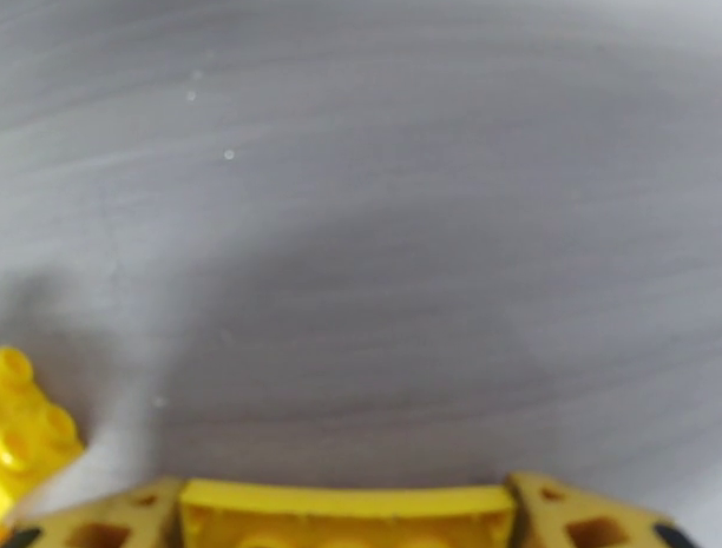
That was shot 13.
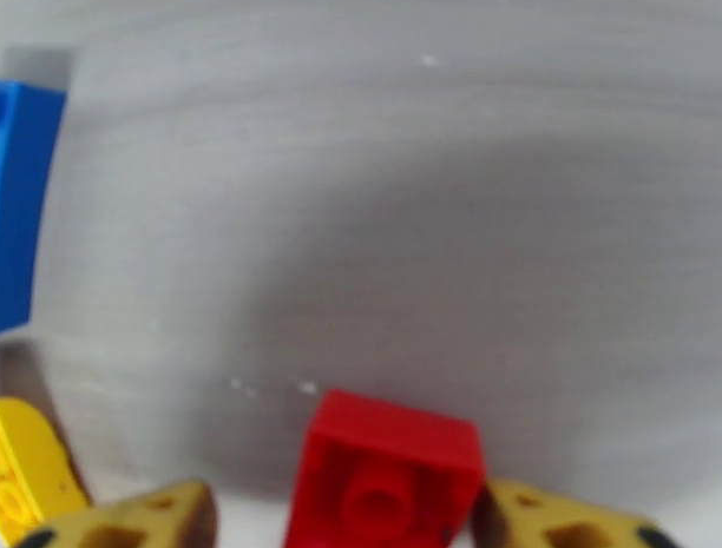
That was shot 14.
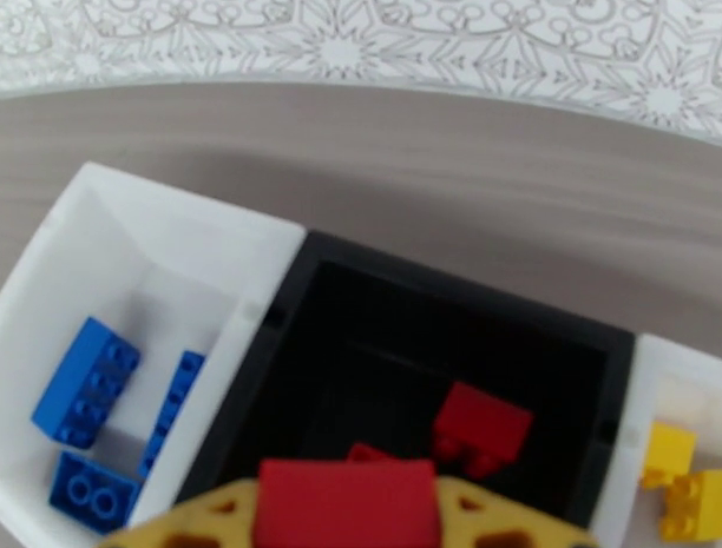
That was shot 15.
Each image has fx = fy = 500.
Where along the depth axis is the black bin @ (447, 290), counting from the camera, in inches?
approximately 6.2 inches
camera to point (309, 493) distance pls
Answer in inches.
approximately 3.1 inches
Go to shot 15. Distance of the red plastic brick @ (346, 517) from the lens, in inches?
approximately 2.9 inches
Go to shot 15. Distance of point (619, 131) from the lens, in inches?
approximately 11.3 inches
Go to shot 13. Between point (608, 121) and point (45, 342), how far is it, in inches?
approximately 5.2 inches
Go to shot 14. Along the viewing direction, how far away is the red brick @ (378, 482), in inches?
approximately 3.0 inches
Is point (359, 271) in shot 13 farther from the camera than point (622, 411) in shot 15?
no
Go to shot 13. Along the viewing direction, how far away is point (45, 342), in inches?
approximately 3.6 inches
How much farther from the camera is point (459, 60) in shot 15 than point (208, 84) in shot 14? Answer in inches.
8.7 inches
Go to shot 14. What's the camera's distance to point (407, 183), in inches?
approximately 3.7 inches
